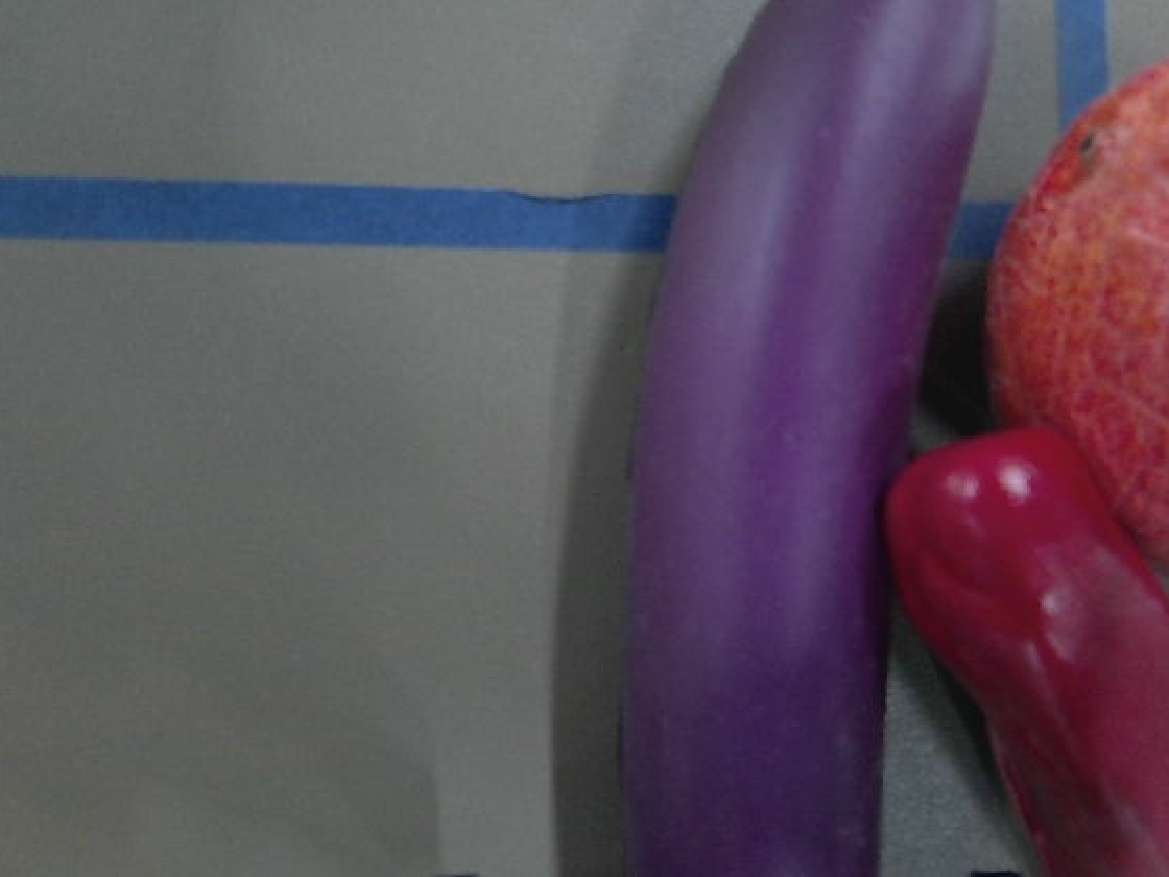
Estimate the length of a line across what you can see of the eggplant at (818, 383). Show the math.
Actual span ≈ 3.7 cm
Opposite edges: (646, 359), (913, 397)
Apparent span = √((913 - 646)² + (397 - 359)²) = 270 px
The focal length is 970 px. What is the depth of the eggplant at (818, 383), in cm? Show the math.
Distance = focal length · actual span / apparent span = 970 · 3.7 / 270 = 13.3 cm
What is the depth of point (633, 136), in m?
0.166
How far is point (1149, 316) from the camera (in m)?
0.117
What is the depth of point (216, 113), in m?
0.158
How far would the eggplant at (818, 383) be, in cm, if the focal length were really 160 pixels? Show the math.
Distance = focal length · actual span / apparent span = 160 · 3.7 / 270 = 2.2 cm
